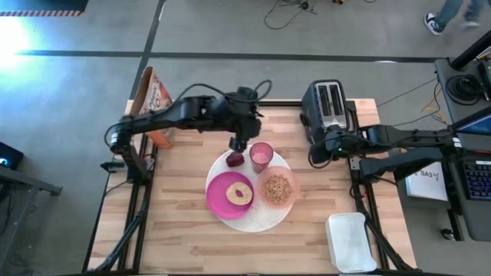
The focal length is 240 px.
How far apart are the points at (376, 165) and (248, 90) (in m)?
0.569
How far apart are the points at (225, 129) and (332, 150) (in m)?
0.366
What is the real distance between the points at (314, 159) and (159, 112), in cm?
48.0
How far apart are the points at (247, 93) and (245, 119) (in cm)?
7.8
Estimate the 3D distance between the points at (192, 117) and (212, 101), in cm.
7.0
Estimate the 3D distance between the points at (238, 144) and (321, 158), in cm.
26.6
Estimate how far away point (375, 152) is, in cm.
67.4
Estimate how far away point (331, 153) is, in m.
0.796
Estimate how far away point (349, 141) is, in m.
0.673
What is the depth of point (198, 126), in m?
0.593
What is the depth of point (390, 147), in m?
0.661
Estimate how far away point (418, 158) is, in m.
0.792
